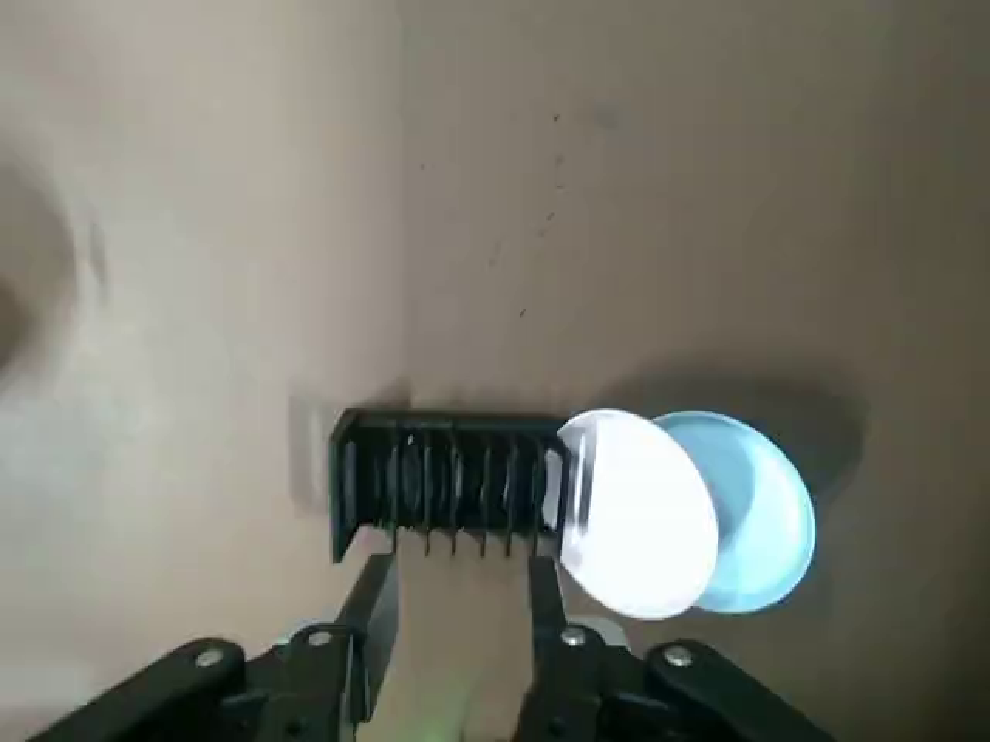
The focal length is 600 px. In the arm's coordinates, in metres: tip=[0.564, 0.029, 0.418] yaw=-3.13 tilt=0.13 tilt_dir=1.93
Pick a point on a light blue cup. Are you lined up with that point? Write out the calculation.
Light blue cup: at (761, 498)
Where the gripper would land: (469, 326)
Gap right in the image ≈ 0.253 m
Gap up in the image ≈ -0.141 m
Image right, in the arm's axes = (cos(yaw), sin(yaw)) = (cos(-3.13), sin(-3.13)) = (-1.000, -0.012)
Image up, in the arm's axes = (-sin(yaw), cos(yaw)) = (0.012, -1.000)
Move = gap right × image right + gap up × image up = 0.253 × (-1.000, -0.012) + (-0.141) × (0.012, -1.000) = (-0.255, 0.138) m
New position = tip + move = (0.564, 0.029) + (-0.255, 0.138) = (0.309, 0.167) m
Distance to move = √((-0.255)² + 0.138²) = 0.290 m
Lined up (within 0.02 m)? 0.290 ≥ 0.02, so no
